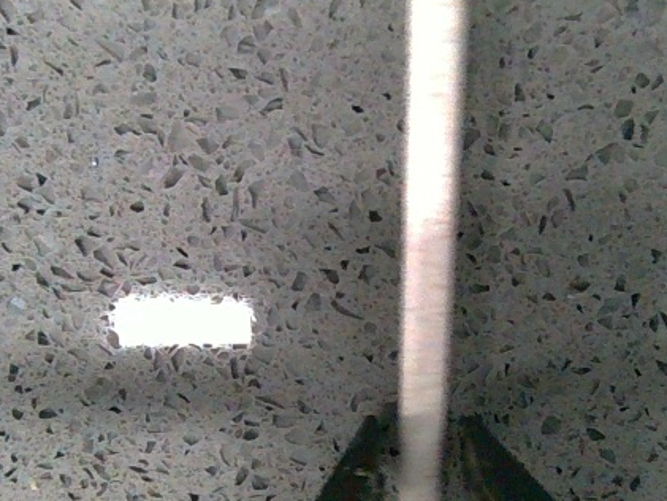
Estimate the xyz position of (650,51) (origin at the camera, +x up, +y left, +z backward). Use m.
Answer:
(0.027, -0.042, -0.084)

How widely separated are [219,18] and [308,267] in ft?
0.119

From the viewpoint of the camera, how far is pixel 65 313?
0.324 ft

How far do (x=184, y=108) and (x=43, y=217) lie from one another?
0.028 m

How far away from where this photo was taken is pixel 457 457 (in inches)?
3.84

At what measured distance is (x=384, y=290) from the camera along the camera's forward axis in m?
0.094

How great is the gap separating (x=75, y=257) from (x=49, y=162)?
0.014m

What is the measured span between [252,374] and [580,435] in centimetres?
5.3

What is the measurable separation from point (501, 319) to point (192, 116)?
2.12 inches

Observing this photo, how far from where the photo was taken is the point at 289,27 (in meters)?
0.088

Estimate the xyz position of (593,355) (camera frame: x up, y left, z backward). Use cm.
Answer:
(-1.6, -4.0, -9.4)

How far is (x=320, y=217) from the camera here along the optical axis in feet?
0.303

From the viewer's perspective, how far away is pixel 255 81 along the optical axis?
0.293 feet

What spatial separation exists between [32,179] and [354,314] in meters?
0.052

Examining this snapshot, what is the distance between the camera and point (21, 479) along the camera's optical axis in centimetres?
10.6

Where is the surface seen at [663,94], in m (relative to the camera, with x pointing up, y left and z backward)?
(0.021, -0.045, -0.085)

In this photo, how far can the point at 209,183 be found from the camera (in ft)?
0.304

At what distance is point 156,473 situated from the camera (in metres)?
0.103
